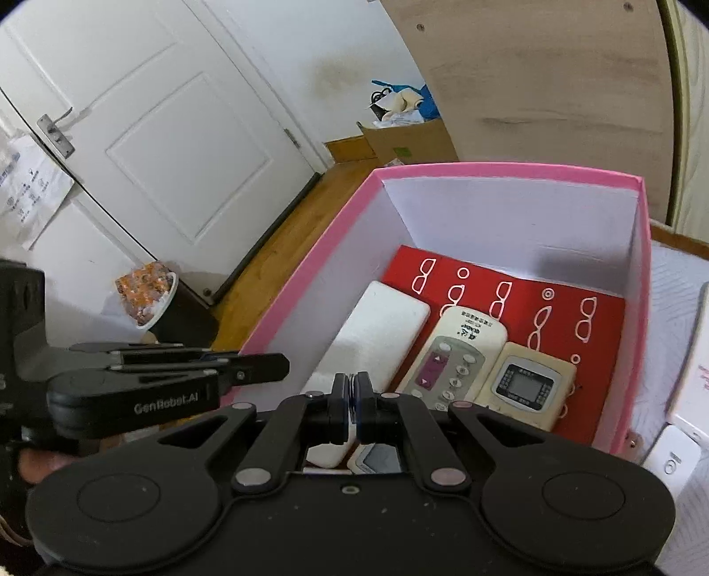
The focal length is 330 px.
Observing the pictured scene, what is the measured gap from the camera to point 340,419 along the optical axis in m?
0.09

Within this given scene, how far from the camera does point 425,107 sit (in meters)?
0.76

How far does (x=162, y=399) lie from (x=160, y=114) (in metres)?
1.22

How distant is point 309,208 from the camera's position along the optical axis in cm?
131.1

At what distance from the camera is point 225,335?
109.4 cm

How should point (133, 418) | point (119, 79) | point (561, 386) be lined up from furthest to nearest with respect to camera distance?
1. point (119, 79)
2. point (561, 386)
3. point (133, 418)

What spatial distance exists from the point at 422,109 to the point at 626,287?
2.607 feet

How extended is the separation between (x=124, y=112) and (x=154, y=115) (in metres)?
0.12

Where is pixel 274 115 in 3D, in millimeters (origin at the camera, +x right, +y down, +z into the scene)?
(-320, -835, 1225)

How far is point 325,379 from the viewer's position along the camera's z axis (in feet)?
0.77

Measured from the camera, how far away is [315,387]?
0.23m

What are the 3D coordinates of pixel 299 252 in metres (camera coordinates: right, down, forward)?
(-0.176, -0.199, 1.149)

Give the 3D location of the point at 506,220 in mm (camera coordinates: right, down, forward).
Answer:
(115, -65, 216)

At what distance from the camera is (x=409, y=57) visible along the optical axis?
2.585 feet

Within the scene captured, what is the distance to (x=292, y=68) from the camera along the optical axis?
3.506 ft

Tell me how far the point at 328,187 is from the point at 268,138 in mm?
342

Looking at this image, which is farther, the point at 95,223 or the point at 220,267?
the point at 220,267

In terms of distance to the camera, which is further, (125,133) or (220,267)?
(220,267)

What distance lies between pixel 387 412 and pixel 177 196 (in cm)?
122.3

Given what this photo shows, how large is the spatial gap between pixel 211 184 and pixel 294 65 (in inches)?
23.44

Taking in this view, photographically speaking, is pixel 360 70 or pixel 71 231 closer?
pixel 71 231

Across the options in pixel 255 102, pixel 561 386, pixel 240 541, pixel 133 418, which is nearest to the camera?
pixel 240 541

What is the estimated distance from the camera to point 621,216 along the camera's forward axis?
0.488 feet
